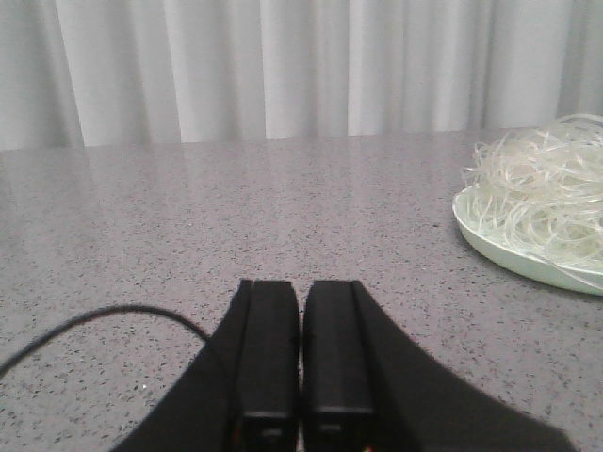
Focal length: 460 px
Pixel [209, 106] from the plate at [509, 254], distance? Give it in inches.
Approximately 21.2 in.

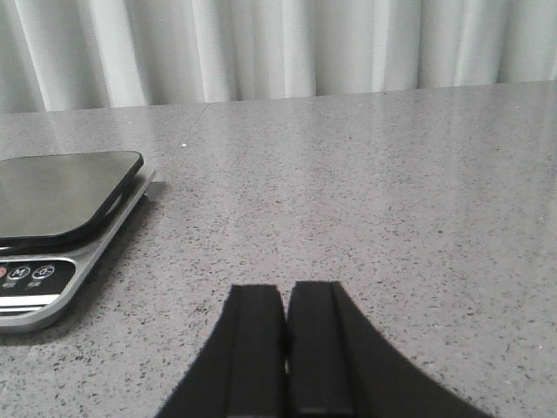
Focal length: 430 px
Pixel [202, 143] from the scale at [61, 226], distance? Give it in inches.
Approximately 10.2 in.

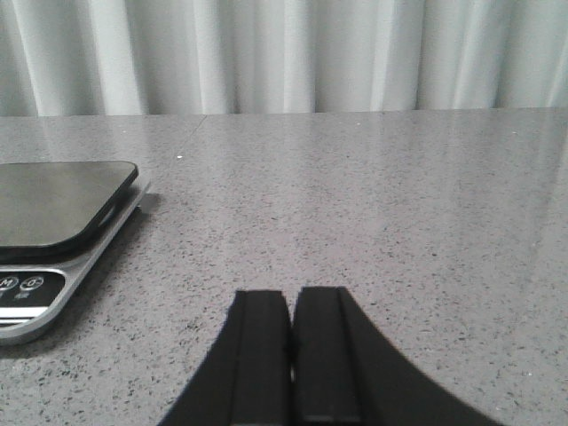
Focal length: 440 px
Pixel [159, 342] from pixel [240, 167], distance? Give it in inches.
Approximately 10.6 in.

